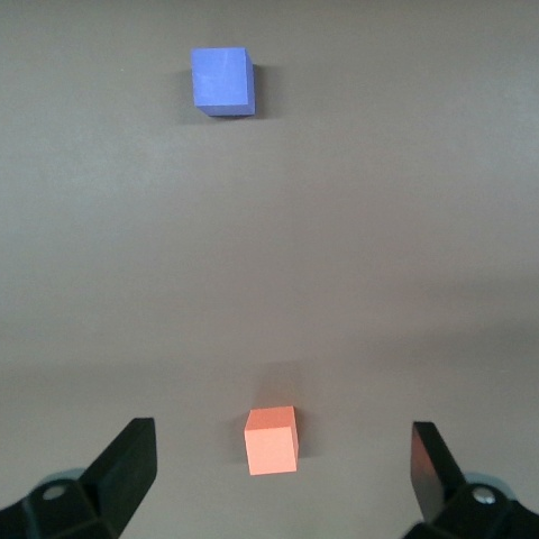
1. Based on the wrist camera, what up or down move of the end effector aligns it with the blue block (centimeters)?
24.0 cm up.
2. Distance the end effector must still advance to draw even with the blue block (centimeters)?
34.0 cm.
3. Looking at this frame, should the TCP go left to align with the blue block?
Yes.
